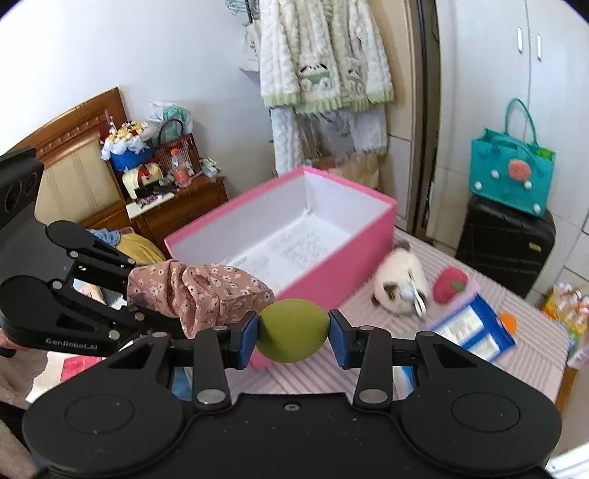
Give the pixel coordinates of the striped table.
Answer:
[528, 356]

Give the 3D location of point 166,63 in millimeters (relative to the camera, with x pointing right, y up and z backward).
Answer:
(-593, 914, -972)

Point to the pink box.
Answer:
[331,254]

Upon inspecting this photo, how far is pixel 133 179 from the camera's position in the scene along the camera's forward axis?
39.75 inches

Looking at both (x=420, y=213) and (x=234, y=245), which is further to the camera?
(x=420, y=213)

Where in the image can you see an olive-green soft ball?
(293, 331)

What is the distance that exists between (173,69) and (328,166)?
0.905 m

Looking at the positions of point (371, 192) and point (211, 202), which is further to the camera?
point (211, 202)

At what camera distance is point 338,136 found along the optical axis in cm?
138.8

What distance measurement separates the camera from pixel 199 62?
1061mm

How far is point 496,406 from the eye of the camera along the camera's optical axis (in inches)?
1.73

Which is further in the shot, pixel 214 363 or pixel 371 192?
pixel 371 192

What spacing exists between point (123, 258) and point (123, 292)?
31mm

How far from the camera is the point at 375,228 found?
0.339 m

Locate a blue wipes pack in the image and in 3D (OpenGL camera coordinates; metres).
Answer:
(471, 328), at (0.199, -0.080, -0.248)

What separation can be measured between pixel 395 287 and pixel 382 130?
41.24 inches

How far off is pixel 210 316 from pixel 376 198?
0.308 meters

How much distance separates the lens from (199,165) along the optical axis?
1.127 m

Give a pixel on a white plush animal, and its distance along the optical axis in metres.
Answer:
(401,287), 0.308 metres

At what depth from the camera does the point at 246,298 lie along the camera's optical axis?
165 mm

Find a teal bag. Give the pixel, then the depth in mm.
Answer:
(512, 177), 590 mm

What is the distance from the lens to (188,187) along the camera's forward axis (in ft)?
3.471

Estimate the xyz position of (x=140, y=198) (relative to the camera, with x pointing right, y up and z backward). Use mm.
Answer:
(-640, 243, -1019)
